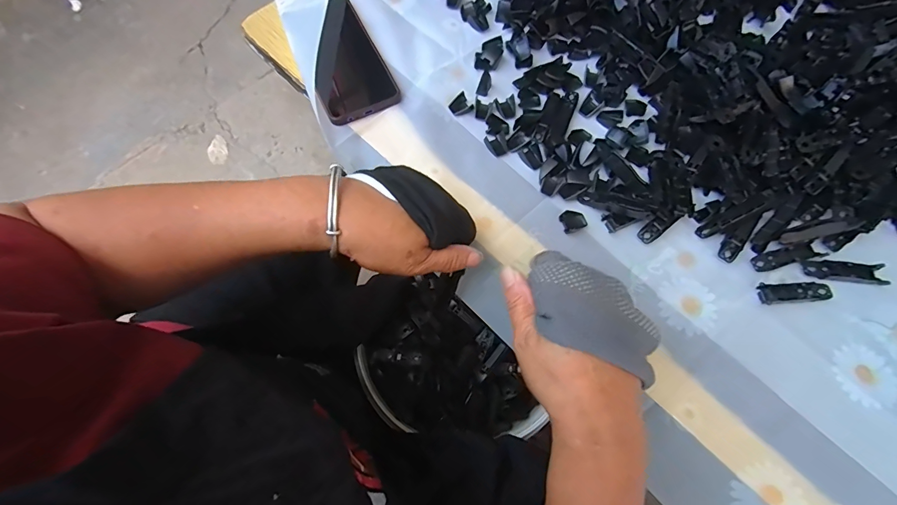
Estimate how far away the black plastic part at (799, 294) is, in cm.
33.8
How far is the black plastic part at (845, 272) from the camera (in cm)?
34.5
